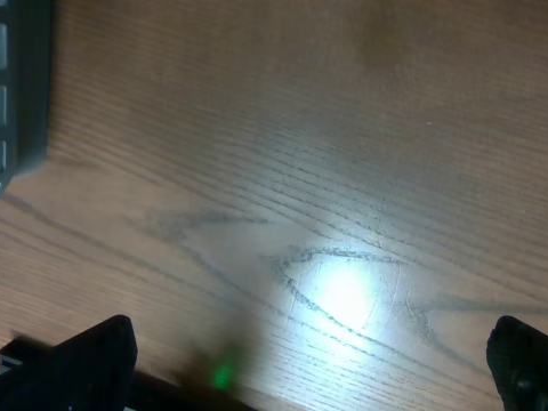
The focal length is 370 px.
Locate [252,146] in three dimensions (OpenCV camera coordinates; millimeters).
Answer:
(-15, -42, 271)

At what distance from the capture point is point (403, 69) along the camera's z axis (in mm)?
228

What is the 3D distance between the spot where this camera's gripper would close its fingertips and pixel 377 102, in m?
0.19

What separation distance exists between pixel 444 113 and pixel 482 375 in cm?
20.4

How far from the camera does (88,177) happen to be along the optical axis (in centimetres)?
31.8

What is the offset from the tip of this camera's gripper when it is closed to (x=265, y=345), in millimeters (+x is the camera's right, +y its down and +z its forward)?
(-15, 87, 227)

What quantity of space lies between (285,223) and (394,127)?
4.12 inches

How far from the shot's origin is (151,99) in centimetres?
28.2

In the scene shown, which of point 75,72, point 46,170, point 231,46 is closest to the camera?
point 231,46

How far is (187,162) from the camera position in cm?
28.9

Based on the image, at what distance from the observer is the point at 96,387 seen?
0.284 feet

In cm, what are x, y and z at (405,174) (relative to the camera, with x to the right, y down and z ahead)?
(9.0, -2.1, 24.6)

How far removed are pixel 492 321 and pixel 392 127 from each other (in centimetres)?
16.2

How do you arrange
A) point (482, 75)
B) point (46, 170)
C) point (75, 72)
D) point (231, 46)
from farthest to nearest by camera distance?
1. point (46, 170)
2. point (75, 72)
3. point (231, 46)
4. point (482, 75)

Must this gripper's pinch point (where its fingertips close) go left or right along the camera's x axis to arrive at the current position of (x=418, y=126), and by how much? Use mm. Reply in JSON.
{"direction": "right", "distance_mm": 87}

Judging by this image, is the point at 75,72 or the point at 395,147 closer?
the point at 395,147

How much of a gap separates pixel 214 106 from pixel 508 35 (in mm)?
194

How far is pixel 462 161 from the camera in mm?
233

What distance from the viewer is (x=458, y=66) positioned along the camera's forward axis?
218 mm

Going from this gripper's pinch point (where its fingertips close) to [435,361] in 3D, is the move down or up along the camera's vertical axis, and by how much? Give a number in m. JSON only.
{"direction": "down", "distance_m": 0.090}

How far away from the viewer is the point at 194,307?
1.081 feet

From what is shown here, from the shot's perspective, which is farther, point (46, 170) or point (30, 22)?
point (46, 170)

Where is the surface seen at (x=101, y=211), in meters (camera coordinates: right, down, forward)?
(-0.145, 0.005, 0.325)

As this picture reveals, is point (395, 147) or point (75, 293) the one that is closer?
point (395, 147)

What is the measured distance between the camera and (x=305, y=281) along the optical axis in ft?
0.96

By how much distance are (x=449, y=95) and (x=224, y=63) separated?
0.495 ft

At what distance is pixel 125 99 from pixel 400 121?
20.2 cm
